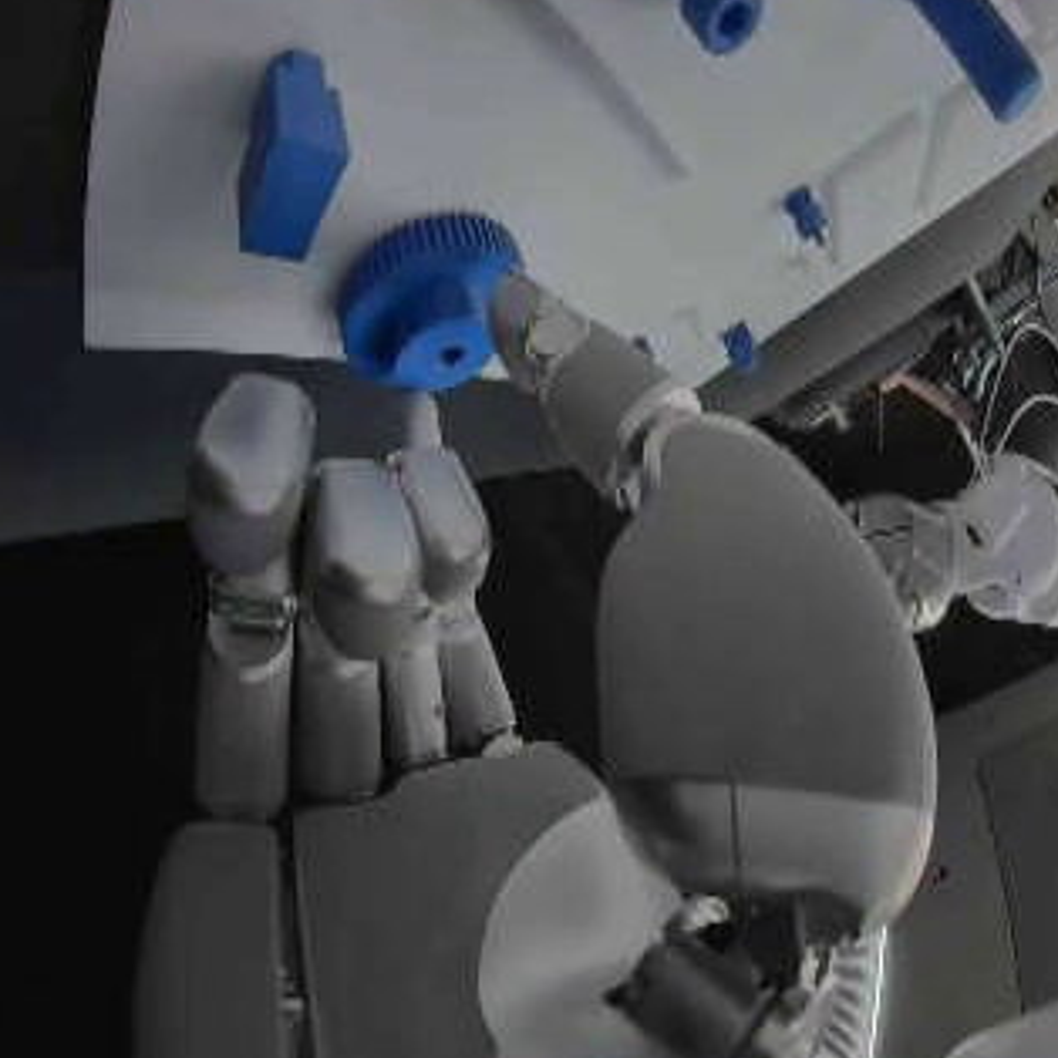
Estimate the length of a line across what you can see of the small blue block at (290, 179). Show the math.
True size ≈ 3.2 cm
Opposite edges: (275, 259), (316, 54)
Size in pixels = √((316 - 275)² + (259 - 54)²) = 209 px
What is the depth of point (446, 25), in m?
0.070
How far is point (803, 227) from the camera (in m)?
0.159
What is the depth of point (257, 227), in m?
0.064
